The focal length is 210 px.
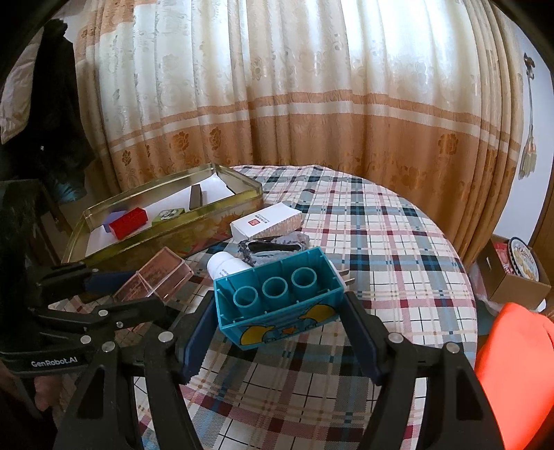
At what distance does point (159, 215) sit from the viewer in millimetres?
254

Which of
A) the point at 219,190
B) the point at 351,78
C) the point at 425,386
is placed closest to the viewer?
the point at 425,386

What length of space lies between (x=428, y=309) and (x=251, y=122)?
0.670 metres

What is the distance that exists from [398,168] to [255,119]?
487 millimetres

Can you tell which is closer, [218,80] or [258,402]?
[258,402]

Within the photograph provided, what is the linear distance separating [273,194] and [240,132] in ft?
1.268

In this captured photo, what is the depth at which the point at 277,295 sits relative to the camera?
0.101m

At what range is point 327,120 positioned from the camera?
0.517 m

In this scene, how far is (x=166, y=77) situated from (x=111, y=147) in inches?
21.30

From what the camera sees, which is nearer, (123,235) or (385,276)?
(385,276)

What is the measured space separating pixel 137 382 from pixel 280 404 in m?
0.112

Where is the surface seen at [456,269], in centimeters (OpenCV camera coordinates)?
(19.3, 3.3, 17.0)

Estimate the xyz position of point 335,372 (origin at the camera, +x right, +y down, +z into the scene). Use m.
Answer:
(0.038, 0.091, 0.120)

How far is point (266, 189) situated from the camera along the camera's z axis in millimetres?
384

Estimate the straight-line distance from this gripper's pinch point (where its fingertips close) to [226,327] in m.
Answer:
0.046

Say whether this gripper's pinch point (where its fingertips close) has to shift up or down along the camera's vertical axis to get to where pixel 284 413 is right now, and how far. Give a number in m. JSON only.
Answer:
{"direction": "down", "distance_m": 0.072}

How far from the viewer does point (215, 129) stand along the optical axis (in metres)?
0.635

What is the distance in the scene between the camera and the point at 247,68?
18.88 inches

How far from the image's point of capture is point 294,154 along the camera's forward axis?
60.8 centimetres

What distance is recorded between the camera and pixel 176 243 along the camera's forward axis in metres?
0.222

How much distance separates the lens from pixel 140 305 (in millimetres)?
102

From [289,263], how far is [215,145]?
67.8 centimetres

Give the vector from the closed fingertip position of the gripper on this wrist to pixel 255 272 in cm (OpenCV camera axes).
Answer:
(-1.4, -1.8, -1.8)

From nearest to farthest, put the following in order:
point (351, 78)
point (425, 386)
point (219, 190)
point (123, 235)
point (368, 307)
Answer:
point (425, 386) → point (368, 307) → point (123, 235) → point (219, 190) → point (351, 78)

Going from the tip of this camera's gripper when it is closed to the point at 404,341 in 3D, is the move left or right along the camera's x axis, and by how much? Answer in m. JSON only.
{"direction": "right", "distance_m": 0.048}

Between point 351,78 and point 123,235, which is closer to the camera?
point 123,235

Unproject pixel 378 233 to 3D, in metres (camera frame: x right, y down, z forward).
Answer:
(0.121, -0.006, 0.242)
